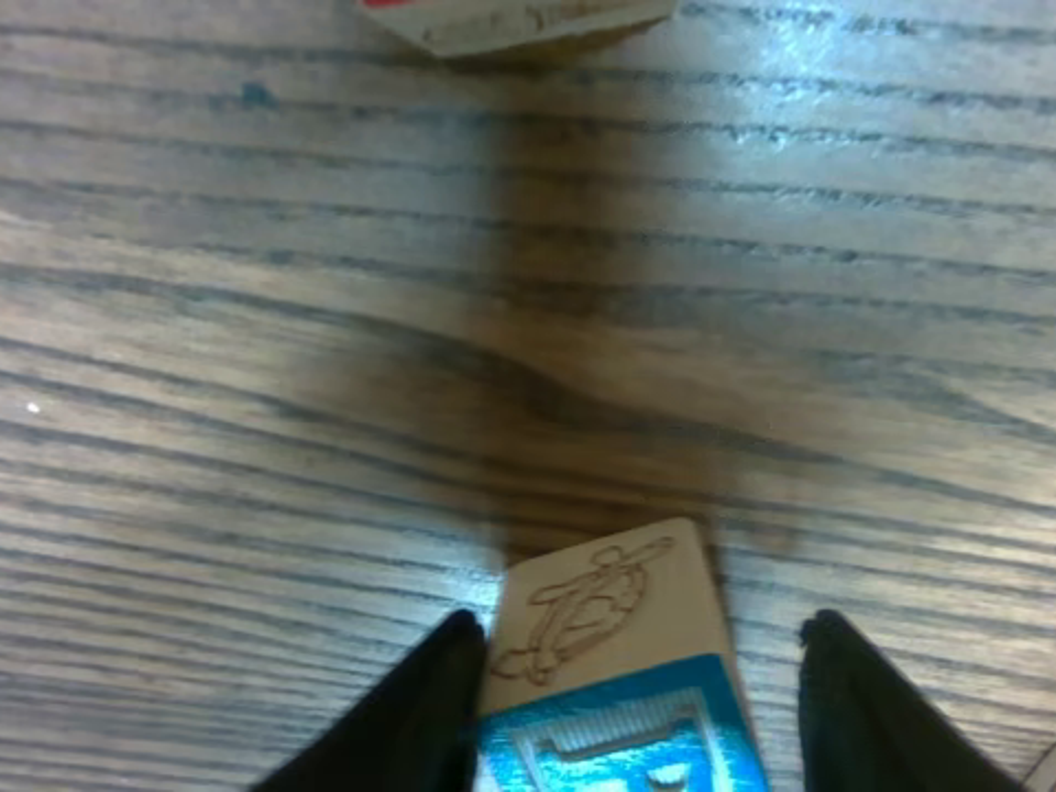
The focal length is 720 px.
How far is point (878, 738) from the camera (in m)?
0.07
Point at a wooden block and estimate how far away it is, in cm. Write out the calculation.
Pixel: (610, 696)
Edge pixels: (482, 714), (731, 651)
Size in pixels = sqrt((731 - 482)**2 + (714 - 651)**2) = 257 px
Physical size ~ 2.9 cm
Distance from the camera = focal length * physical size / size in pixels = 720 * 2.9 / 257 = 8.1 cm
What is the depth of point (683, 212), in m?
0.09
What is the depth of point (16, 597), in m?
0.11
